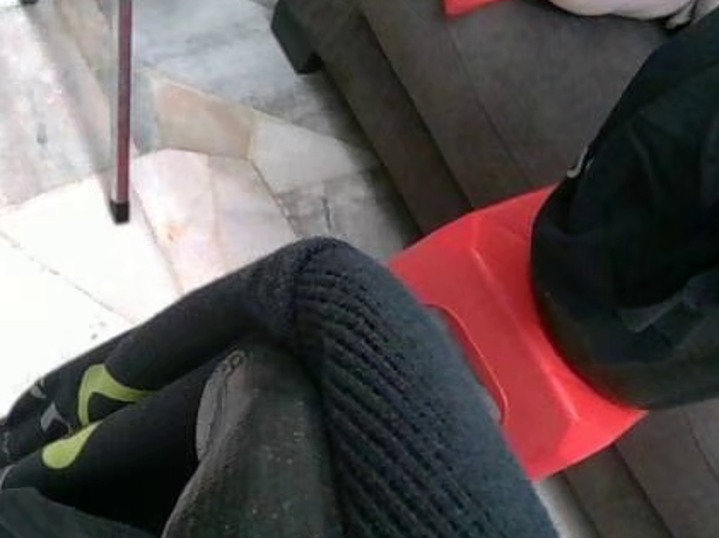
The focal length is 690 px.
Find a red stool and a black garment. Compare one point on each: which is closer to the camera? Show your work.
Red stool: at (465, 270), depth ~ 70.6 cm
Black garment: at (673, 243), depth ~ 49.9 cm
Compare the depths: 49.9 < 70.6
Closer: black garment
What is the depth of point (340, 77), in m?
1.22
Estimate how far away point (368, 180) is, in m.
1.28
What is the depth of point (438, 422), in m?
0.07
